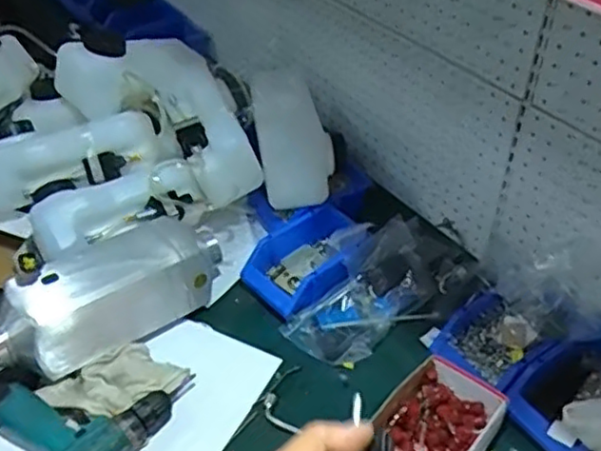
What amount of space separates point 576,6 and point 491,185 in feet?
1.027

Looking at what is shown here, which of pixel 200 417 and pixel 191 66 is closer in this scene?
pixel 200 417

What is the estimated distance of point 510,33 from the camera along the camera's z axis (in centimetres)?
84.3

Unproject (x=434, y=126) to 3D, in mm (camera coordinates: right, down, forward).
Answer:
(215, -160, 1071)

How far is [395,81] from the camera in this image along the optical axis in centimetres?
110.3

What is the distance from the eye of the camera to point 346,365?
36.79 inches

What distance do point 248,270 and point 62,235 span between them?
0.280 metres

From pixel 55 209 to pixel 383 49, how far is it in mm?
574

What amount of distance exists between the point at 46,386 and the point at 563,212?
2.370 ft

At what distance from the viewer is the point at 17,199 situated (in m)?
1.047

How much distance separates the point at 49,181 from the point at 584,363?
82.1 cm

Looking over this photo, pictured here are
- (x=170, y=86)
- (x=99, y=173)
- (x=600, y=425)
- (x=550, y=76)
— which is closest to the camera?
(x=600, y=425)

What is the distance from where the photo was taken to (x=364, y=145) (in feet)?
4.047

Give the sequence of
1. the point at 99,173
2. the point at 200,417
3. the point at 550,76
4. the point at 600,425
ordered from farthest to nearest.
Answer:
the point at 99,173, the point at 200,417, the point at 550,76, the point at 600,425

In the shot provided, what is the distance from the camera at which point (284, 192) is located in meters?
1.071

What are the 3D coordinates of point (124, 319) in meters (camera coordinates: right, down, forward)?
(-0.240, 0.127, 0.906)

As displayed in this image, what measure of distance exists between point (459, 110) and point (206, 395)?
54.9 centimetres

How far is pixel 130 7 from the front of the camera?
61.63 inches

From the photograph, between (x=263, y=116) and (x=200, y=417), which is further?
(x=263, y=116)

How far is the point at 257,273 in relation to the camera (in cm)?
100.6

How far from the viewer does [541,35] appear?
2.631 feet

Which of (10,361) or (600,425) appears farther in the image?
(10,361)

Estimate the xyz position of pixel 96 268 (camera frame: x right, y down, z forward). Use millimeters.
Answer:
(-270, 57, 883)
